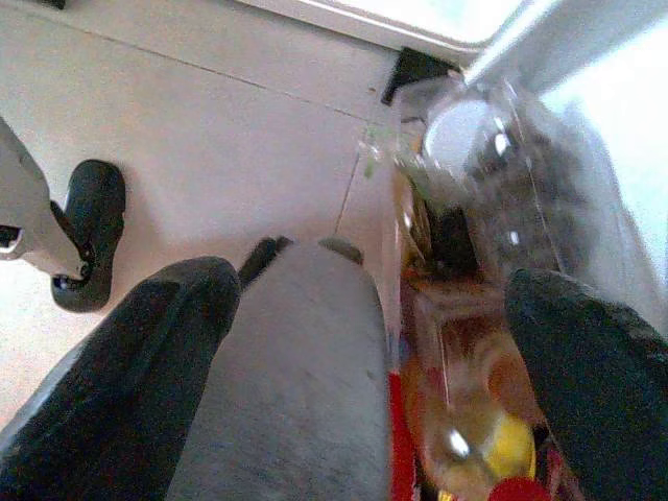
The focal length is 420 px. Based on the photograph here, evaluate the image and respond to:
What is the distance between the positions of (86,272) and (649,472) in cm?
59.0

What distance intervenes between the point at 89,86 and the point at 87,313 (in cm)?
30.1

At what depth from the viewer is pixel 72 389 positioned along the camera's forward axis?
0.192 feet

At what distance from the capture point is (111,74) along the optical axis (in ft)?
1.79

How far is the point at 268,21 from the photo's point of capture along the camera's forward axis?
542mm

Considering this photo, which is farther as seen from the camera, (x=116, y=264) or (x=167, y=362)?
(x=116, y=264)

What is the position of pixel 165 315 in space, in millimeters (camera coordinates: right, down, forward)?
(-28, 12, 70)

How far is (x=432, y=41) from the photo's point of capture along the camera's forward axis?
1.468 ft

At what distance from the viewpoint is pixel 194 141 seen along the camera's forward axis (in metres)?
0.56

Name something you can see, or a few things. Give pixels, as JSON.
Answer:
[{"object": "door rack", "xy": [491, 168]}]

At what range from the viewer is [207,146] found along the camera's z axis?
564 millimetres

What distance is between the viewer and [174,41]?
21.45 inches

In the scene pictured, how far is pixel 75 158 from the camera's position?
21.91 inches

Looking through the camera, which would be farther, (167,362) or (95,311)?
(95,311)

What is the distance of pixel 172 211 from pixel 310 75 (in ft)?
0.84

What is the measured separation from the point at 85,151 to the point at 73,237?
0.13 metres

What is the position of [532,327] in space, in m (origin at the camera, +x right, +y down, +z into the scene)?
(0.042, 0.017, 0.090)
